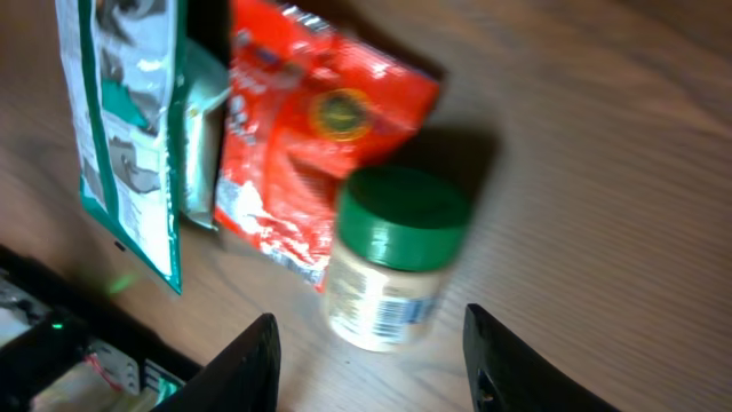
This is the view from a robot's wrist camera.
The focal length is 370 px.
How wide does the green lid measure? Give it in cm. 6.1 centimeters
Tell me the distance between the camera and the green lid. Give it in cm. 17.5 centimeters
